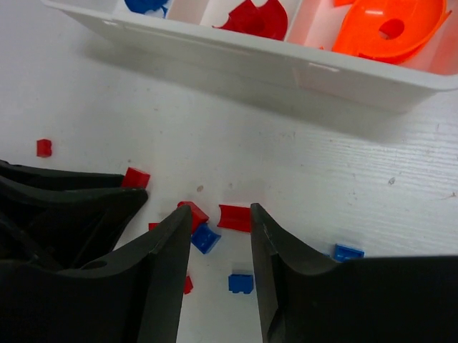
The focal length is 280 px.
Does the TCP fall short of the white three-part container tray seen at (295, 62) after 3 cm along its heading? Yes.
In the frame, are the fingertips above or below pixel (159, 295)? Above.
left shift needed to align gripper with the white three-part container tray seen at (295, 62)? No.
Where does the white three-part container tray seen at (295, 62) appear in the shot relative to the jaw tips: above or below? Above.
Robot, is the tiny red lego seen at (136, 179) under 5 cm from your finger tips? No.
